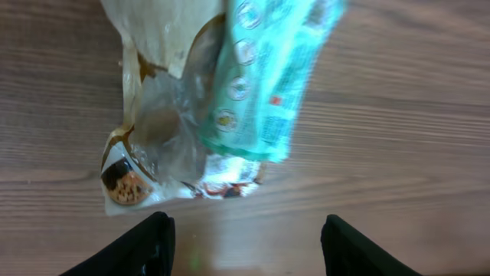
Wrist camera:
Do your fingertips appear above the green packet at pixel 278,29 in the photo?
No
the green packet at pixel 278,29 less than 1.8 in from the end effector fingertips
No
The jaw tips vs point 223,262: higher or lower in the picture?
Higher
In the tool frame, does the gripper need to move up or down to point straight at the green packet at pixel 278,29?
Up
